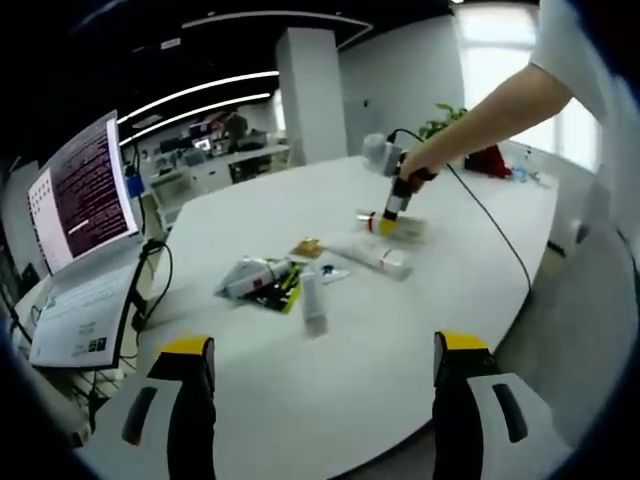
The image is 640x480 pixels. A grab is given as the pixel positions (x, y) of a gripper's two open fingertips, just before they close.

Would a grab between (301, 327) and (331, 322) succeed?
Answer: No

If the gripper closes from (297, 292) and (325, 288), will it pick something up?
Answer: Yes

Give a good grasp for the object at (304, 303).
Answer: [[296, 292], [326, 287]]

